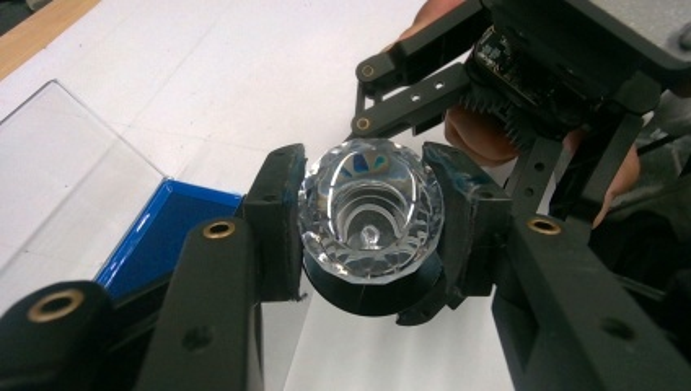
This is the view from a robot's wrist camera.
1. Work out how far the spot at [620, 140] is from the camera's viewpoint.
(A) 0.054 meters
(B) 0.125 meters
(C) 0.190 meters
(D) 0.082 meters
(B)
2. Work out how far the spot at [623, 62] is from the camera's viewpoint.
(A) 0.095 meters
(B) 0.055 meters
(A)
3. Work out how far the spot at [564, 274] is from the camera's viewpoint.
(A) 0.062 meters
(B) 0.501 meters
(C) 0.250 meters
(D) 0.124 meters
(A)
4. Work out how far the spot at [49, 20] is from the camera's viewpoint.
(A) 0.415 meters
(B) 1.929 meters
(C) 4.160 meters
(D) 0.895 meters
(A)
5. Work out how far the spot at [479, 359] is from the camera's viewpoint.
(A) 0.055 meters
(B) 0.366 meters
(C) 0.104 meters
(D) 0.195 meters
(D)
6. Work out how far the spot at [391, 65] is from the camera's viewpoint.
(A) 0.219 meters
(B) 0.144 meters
(B)
